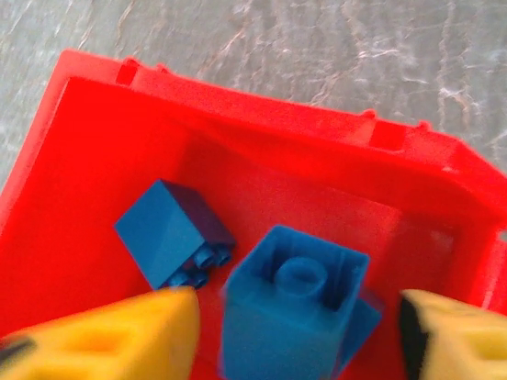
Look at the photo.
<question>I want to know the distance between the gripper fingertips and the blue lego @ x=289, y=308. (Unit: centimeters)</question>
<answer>roughly 0.5 centimeters</answer>
